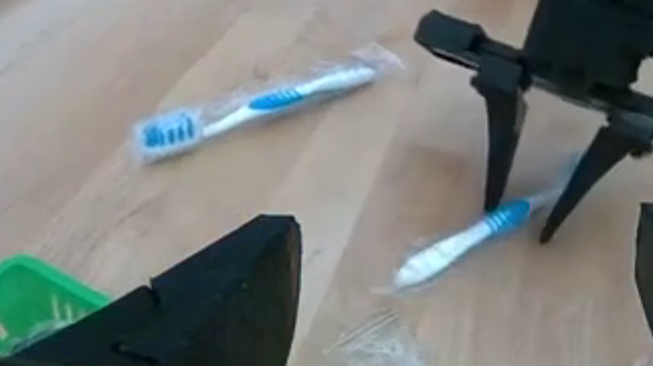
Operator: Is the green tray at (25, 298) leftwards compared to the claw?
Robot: Yes.
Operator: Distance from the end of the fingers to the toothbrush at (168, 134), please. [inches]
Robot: 11.6
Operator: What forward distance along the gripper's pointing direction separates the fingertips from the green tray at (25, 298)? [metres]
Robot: 0.104
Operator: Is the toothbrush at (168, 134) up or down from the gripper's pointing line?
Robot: down
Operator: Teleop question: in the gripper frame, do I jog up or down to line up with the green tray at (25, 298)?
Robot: down
